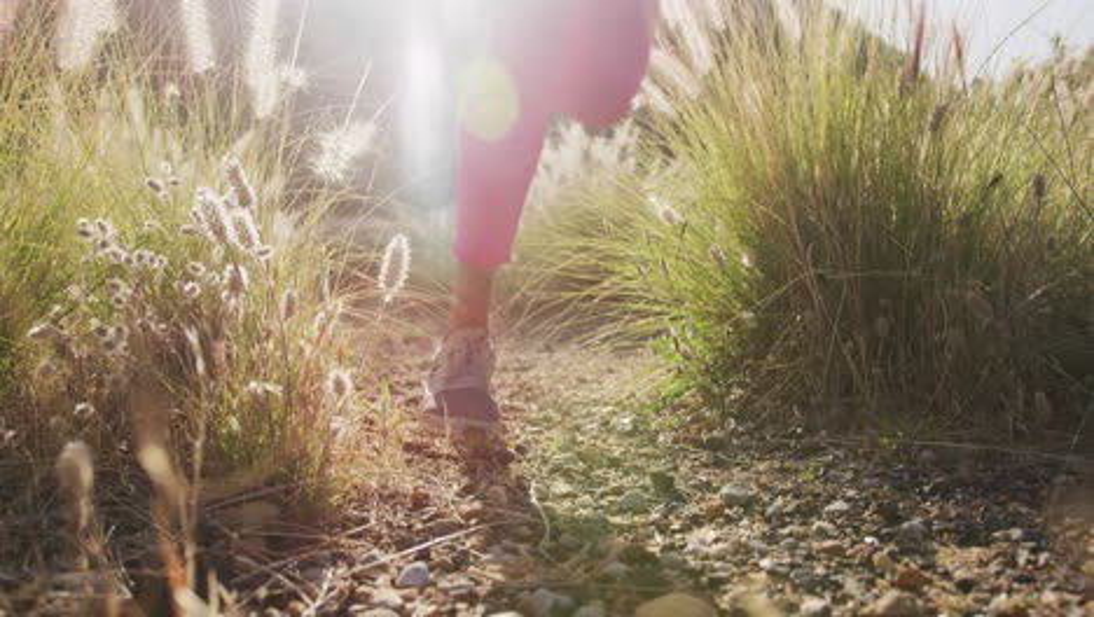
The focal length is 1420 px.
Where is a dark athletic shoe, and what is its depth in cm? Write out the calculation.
Pixel: (461, 384)
Edges: (457, 431), (468, 328)
Span in pixels = √((468 - 457)² + (431 - 328)²) = 104 px
Actual span ≈ 14.0 cm
Distance = focal length × actual span / span in pixels = 1420 × 14.0 / 104 = 191.2 cm
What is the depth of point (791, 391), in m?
1.921
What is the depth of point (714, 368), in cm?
201.8
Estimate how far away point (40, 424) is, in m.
1.537
